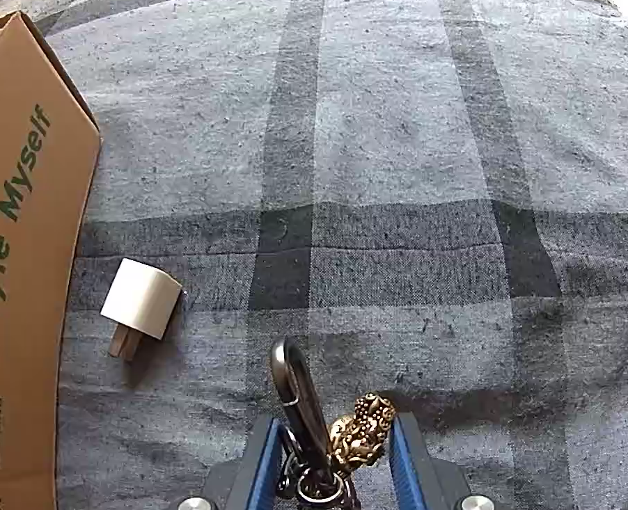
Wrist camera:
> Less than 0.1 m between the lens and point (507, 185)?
nope
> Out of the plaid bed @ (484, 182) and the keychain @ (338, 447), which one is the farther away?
plaid bed
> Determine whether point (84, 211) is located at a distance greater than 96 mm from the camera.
yep
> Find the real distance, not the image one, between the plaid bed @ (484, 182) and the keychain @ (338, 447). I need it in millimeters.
154
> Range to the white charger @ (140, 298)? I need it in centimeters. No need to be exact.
18
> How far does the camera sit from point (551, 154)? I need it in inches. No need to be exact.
8
